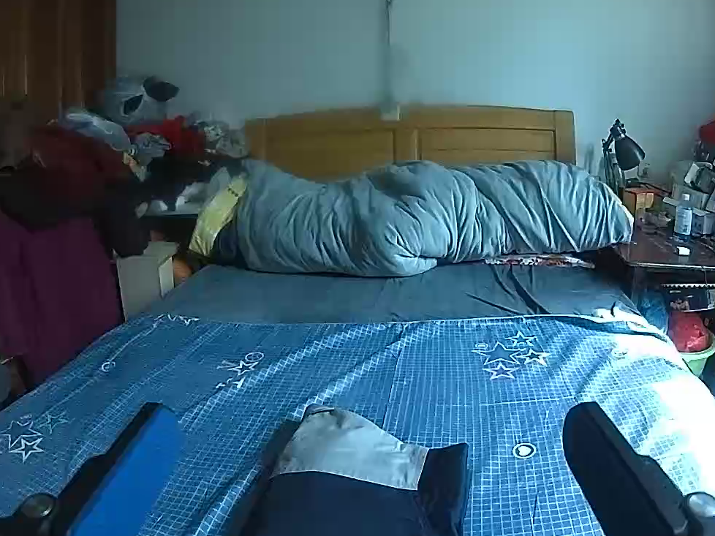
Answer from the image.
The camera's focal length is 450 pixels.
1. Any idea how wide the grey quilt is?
33 centimetres
